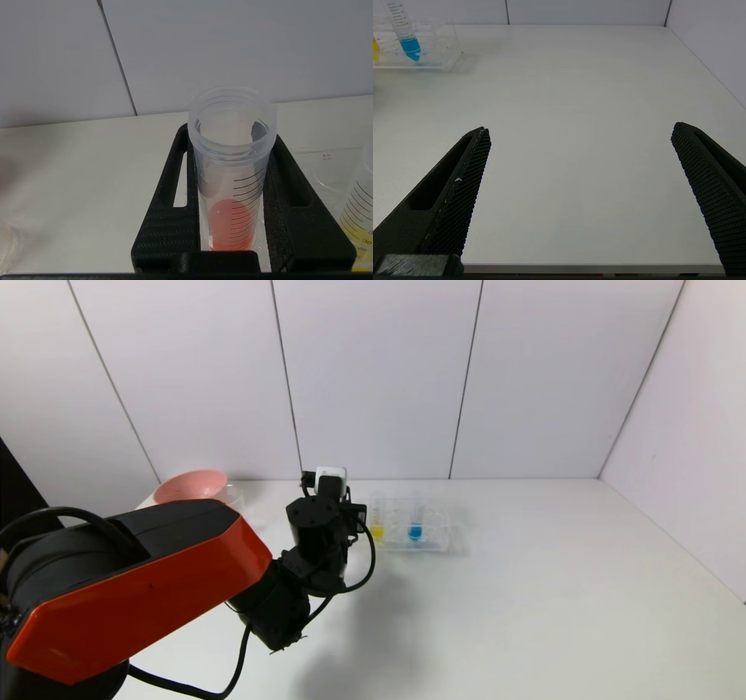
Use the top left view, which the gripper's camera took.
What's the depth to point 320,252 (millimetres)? Approximately 60 mm.
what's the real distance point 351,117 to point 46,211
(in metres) They're about 0.375 m apart.
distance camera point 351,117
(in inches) Depth: 12.1 in.
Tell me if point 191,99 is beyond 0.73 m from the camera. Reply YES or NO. NO
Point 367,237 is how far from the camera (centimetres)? Point 367,237 sits about 11.4 cm away.
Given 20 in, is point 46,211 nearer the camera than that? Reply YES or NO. YES
